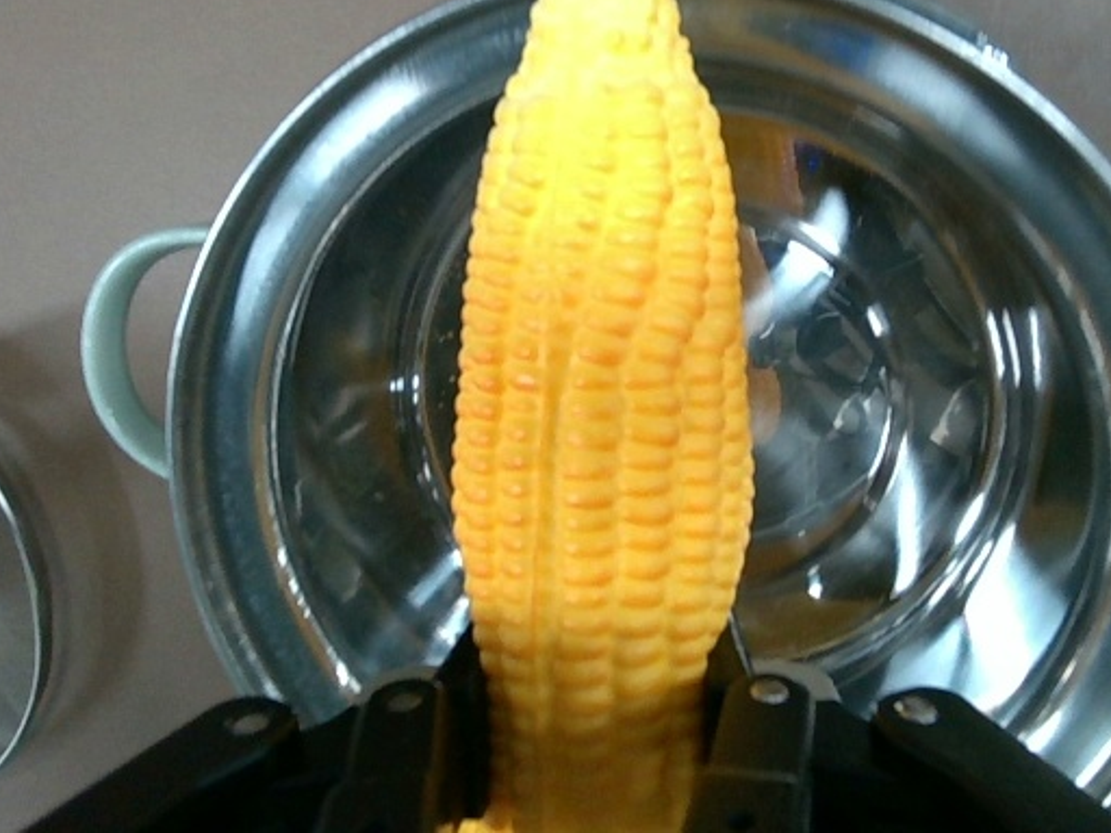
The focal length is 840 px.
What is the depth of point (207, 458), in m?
0.18
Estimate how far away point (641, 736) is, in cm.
12.7
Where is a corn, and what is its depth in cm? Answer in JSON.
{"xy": [597, 445], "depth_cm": 12.3}
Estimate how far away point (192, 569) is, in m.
0.18
